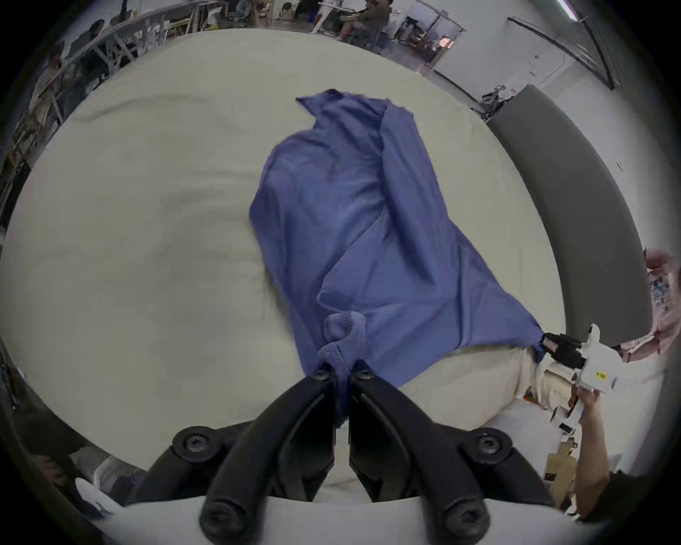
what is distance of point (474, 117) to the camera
Point (474, 117) sits about 738 mm away.
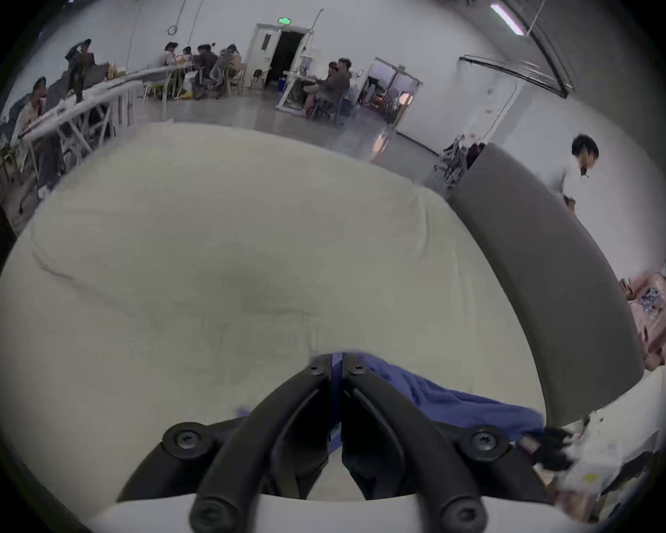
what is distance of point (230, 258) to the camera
Point (230, 258) sits about 389 mm away.
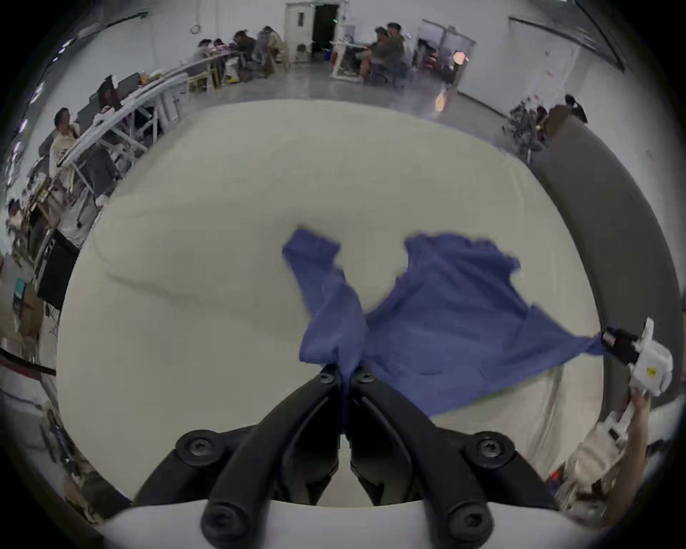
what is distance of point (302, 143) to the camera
Point (302, 143) sits about 491 mm away.
